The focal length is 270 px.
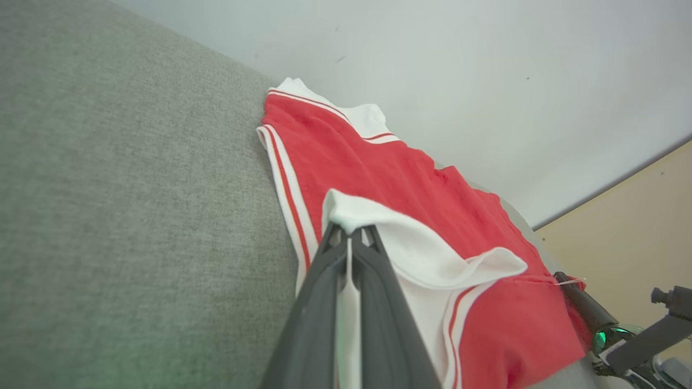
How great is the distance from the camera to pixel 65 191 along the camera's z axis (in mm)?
74

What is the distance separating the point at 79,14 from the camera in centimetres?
12.1

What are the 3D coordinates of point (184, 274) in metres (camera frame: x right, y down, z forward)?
(-0.050, 0.028, 0.082)

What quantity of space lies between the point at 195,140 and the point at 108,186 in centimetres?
4.1

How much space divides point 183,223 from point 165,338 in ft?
0.119

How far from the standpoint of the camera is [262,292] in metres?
0.095

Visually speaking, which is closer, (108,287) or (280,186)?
(108,287)

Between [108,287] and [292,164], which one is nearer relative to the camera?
[108,287]

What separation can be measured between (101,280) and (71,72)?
8.8cm

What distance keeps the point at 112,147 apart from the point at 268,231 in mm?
64

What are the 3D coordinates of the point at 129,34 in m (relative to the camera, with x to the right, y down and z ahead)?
(-0.114, -0.082, 0.135)

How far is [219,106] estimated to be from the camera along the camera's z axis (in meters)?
0.143

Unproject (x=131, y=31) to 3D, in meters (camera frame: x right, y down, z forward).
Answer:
(-0.116, -0.086, 0.139)

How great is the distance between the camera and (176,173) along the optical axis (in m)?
0.101

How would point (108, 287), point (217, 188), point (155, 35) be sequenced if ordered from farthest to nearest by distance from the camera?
point (155, 35)
point (217, 188)
point (108, 287)

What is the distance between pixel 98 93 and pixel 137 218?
0.059 metres

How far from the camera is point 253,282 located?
0.095 metres

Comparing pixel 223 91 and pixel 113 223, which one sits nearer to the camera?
pixel 113 223

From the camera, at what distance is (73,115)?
0.290 ft

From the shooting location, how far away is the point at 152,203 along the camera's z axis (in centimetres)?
8.9

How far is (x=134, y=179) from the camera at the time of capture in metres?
0.089

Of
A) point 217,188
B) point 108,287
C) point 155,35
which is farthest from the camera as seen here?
point 155,35

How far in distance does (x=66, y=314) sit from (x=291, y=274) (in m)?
0.067
